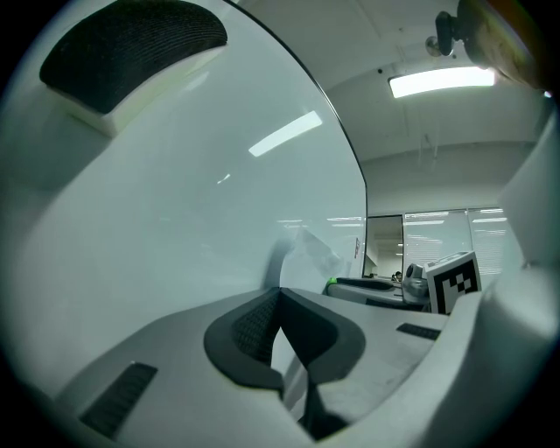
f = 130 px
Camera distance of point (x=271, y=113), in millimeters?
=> 111 mm
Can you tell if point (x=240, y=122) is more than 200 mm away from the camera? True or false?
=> False
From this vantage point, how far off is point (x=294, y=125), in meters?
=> 0.139 m
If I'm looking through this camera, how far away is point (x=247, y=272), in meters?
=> 0.091 m
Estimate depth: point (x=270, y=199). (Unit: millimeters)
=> 109 mm
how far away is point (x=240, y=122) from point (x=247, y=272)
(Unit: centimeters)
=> 11.5 cm
